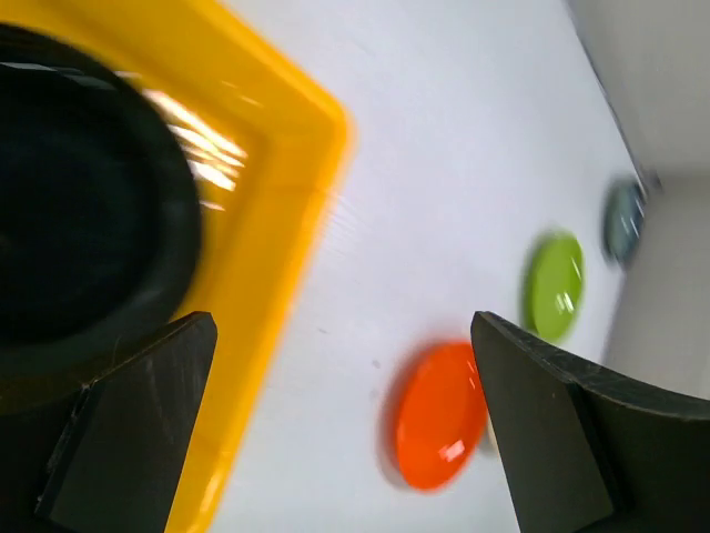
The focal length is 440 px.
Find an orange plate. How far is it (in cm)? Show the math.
Location: (442, 415)
Endpoints: (440, 344), (440, 485)
Apparent span = 485 - 344 = 141 px
Physical span: about 14.6 cm
Distance from the camera = focal length * physical span / apparent span = 440 * 14.6 / 141 = 45.6 cm
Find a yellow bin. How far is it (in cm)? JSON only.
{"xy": [260, 132], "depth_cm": 26.7}
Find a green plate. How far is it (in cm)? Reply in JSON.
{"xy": [556, 274], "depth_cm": 58.0}
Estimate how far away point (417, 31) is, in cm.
35.4
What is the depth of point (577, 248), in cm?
60.0
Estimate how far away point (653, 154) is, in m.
0.783
